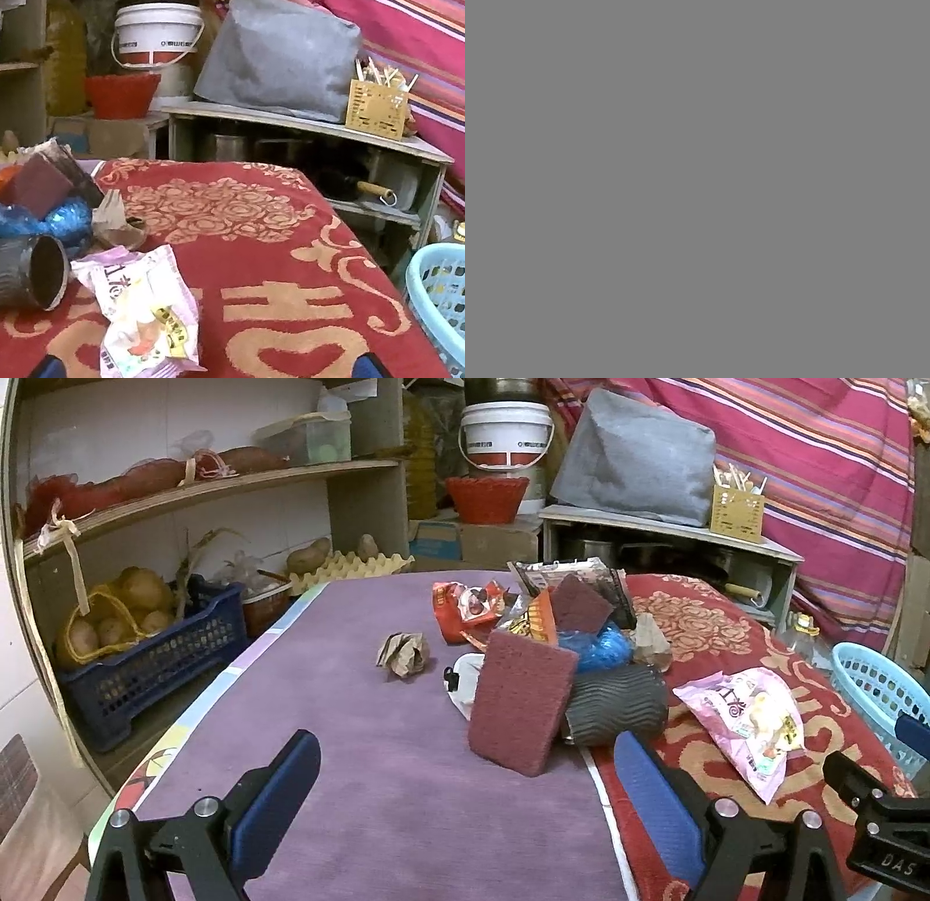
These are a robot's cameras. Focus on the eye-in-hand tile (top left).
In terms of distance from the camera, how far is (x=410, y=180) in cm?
84.9

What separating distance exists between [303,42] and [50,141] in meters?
0.762

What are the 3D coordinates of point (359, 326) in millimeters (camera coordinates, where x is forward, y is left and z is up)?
(230, -96, -98)

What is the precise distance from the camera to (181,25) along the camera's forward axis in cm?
103.2

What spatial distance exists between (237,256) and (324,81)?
698 mm

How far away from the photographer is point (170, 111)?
0.892 metres

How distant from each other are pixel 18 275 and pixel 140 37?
100.8cm

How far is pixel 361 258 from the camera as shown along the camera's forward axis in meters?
0.322

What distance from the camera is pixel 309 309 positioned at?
247mm

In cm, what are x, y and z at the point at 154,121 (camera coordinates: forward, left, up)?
(87.2, 19.7, 17.7)

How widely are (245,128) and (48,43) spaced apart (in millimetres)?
666

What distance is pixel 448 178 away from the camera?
1110 millimetres

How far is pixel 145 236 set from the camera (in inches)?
12.30

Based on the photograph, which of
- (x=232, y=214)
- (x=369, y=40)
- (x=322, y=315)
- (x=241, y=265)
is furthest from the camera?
(x=369, y=40)

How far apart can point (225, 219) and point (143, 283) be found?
21.4 cm

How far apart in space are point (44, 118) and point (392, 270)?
1138 millimetres

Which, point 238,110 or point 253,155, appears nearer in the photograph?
point 238,110

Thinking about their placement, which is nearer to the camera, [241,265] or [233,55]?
[241,265]

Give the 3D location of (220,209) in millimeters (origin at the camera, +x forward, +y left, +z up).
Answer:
(422, 15, -25)

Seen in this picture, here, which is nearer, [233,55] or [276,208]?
[276,208]

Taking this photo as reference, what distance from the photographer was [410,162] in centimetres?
85.2

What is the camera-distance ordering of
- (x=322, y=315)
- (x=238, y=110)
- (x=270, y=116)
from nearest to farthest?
1. (x=322, y=315)
2. (x=270, y=116)
3. (x=238, y=110)

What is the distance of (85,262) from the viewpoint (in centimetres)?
21.7
